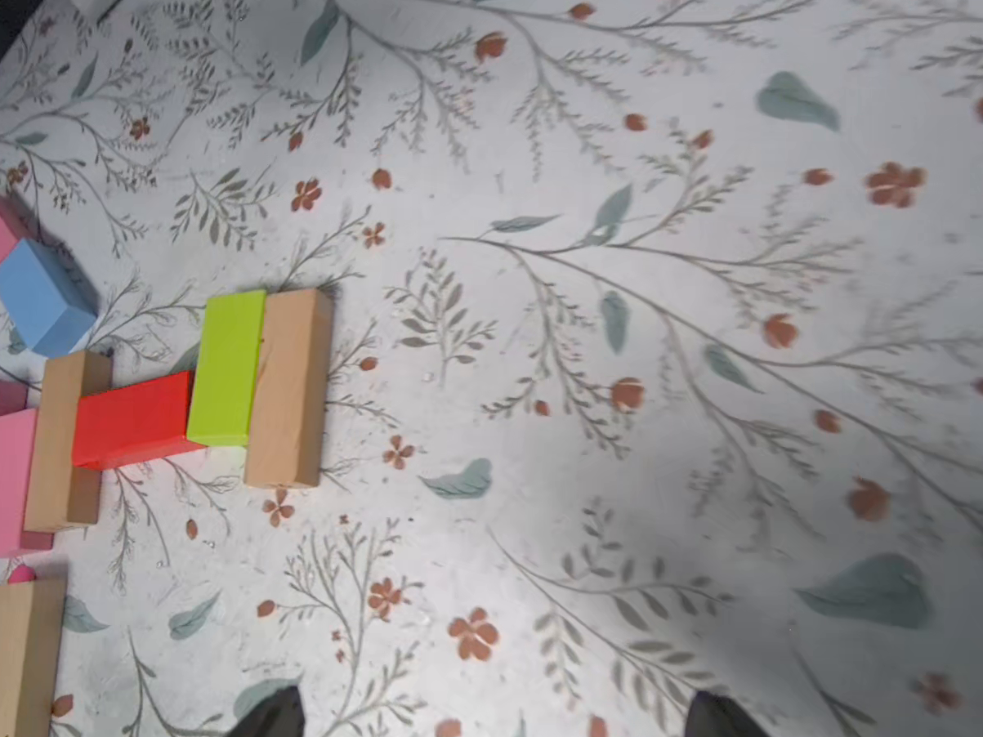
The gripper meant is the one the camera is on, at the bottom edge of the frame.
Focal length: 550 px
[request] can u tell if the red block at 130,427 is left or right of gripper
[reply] left
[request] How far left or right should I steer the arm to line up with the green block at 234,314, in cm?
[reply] 11.5 cm to the left
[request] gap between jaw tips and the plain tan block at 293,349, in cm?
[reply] 16.6 cm
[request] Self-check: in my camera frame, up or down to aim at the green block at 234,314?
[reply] up
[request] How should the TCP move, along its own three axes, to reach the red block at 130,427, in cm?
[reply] 15.8 cm to the left / 2.1 cm down / 14.1 cm forward
